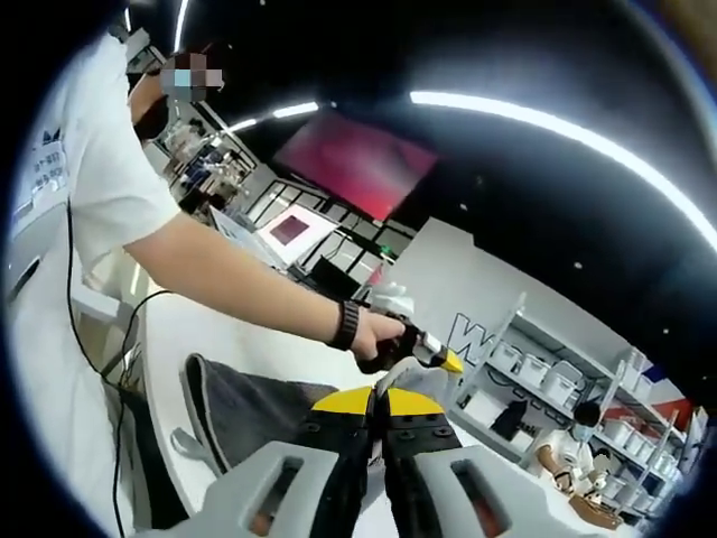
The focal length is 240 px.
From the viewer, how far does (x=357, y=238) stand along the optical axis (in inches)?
172.14

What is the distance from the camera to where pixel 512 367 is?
1.942 meters

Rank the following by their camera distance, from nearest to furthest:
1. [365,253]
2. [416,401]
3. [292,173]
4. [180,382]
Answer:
[416,401], [180,382], [292,173], [365,253]

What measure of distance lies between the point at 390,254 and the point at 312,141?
3.248 m

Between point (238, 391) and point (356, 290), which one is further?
point (356, 290)

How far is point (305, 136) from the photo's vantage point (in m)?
0.850

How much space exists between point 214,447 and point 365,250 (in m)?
4.124

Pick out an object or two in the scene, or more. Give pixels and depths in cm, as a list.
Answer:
- dark grey towel (257, 413): 23.7 cm
- white table (191, 325): 29.4 cm

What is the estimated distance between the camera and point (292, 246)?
0.763 m

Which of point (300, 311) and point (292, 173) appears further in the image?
point (292, 173)

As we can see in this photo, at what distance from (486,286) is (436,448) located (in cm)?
309.8

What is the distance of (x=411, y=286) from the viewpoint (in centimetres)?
306.6

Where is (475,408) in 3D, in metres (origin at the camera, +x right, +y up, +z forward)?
(1.035, -1.264, 1.903)

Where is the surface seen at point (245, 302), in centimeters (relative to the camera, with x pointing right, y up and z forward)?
(-12.8, -2.3, 22.0)

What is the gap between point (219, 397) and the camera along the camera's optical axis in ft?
0.670

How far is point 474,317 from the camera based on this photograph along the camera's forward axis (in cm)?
269.2

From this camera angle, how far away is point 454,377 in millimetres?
329

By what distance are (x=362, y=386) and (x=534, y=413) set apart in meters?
2.573
